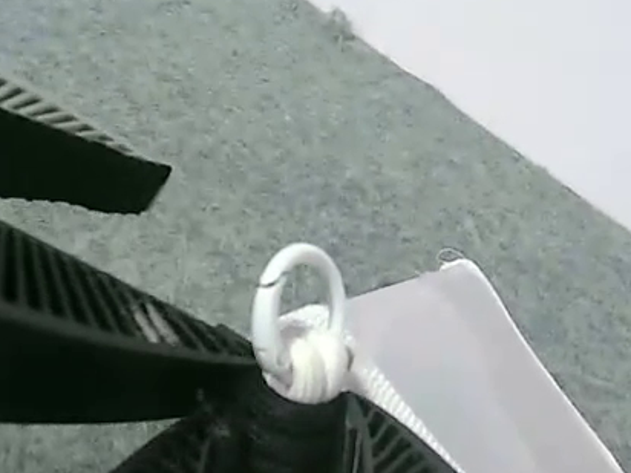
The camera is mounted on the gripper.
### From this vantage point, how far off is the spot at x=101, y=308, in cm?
Estimated at 11.0 centimeters.

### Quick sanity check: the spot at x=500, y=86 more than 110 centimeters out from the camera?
no

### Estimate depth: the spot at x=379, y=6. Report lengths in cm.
Maybe 53.0 centimeters.

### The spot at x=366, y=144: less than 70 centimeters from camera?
yes

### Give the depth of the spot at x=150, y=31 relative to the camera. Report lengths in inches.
17.9 inches or so.

